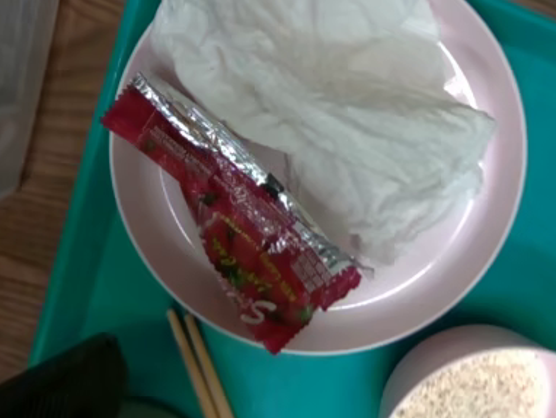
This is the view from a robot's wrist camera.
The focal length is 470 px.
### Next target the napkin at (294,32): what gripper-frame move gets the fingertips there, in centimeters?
Approximately 2.1 centimeters to the left, 4.7 centimeters up and 12.7 centimeters forward.

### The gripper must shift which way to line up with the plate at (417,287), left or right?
The answer is right.

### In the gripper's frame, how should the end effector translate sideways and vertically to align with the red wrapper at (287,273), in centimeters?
Aligning the claw with the red wrapper at (287,273) in the gripper frame takes 2.9 centimeters to the left and 6.1 centimeters down.

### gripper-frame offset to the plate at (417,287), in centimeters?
In the tool frame, the offset from the fingertips to the plate at (417,287) is 3.5 centimeters to the right, 7.6 centimeters down and 12.4 centimeters forward.

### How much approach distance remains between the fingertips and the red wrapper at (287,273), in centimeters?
Roughly 11.5 centimeters.

